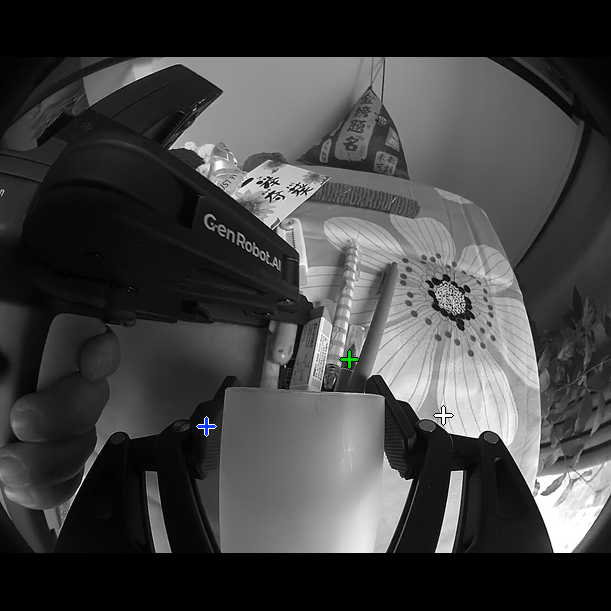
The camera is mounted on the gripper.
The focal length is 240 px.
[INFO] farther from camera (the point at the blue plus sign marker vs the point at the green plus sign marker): the point at the green plus sign marker
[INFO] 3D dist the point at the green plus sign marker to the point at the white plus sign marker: 3.1 inches
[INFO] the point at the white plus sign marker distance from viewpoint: 5.1 inches
